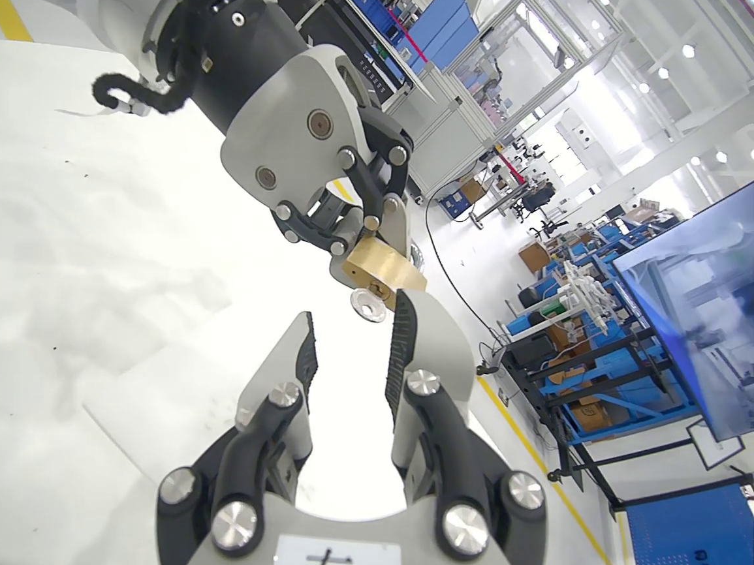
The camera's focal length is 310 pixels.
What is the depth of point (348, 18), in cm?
267.2
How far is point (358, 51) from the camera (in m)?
2.740
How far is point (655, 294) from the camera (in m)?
1.689
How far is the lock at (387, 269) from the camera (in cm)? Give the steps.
True span ≈ 2.4 cm
Edges: (372, 291), (400, 254)
Apparent span = √((400 − 372)² + (291 − 254)²) = 46 px
Depth = focal length × true span / apparent span = 310 × 2.4 / 46 = 16.2 cm
